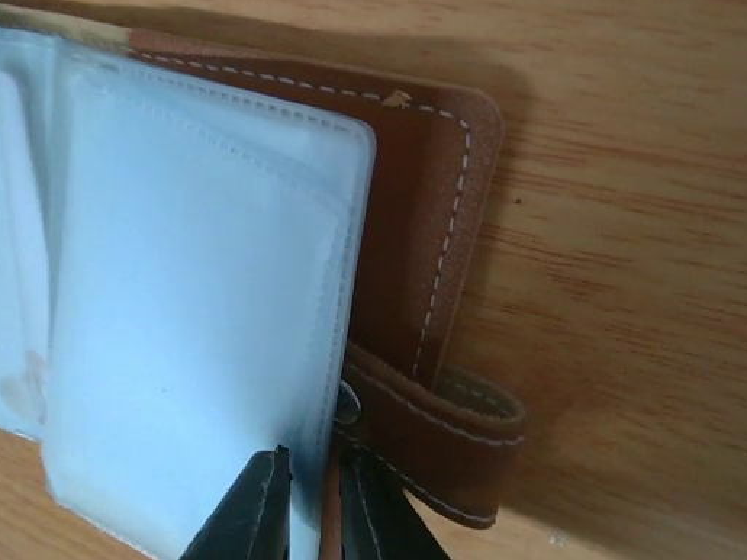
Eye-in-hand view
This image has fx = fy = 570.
Prompt: Counting items across the picture from one side, which side, right or left, should you count from for the snap strap at (467, 435) to be counted before the sleeve at (199, 298)?
Response: Right

Prompt: If a spotlight crossed the photo starting at the left edge, would it light the sleeve at (199, 298) before or after lighting the centre?
Response: Before

